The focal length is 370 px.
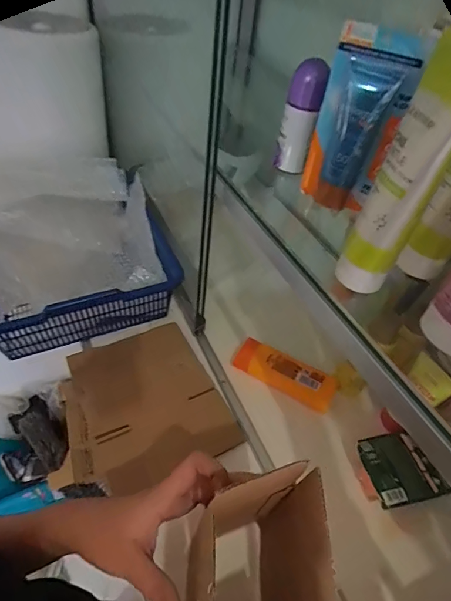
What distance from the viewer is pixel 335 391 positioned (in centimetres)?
49.6

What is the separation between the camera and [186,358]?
500 millimetres

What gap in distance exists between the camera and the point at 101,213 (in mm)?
626

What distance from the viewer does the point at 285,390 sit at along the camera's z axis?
0.492 m

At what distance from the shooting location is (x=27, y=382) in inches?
51.33

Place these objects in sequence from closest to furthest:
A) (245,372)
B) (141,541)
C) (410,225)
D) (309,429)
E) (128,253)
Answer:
(410,225), (141,541), (309,429), (245,372), (128,253)

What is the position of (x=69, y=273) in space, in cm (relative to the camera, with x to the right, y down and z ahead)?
(-25.3, -4.3, 60.3)

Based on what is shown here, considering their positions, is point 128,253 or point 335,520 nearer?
point 335,520

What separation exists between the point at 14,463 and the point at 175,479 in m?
1.149

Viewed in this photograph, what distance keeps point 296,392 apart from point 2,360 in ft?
3.605

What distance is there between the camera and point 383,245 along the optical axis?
0.261m

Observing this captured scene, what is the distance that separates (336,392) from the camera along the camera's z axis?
0.496 m

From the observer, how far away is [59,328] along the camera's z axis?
479 millimetres

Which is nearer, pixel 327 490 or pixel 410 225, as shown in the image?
pixel 410 225

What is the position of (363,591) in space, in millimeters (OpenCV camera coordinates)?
(136, 287, 368)

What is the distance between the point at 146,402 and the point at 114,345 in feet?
0.328

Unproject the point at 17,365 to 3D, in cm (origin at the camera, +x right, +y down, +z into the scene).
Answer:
(-69.5, 21.7, 124.7)

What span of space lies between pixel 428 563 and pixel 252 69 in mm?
1009

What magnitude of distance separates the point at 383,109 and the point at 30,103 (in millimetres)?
376

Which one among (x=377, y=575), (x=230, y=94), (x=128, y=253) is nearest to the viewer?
(x=377, y=575)

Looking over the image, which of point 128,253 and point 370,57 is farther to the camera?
point 128,253

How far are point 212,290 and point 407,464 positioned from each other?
382 millimetres

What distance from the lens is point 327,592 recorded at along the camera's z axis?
0.753 ft
